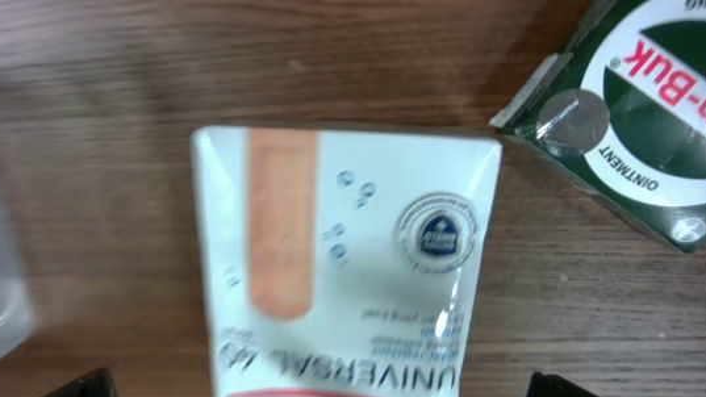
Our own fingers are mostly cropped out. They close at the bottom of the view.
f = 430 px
| the dark green square Zam-Buk packet distance (gripper tips) (centimetres) | 10.7 |
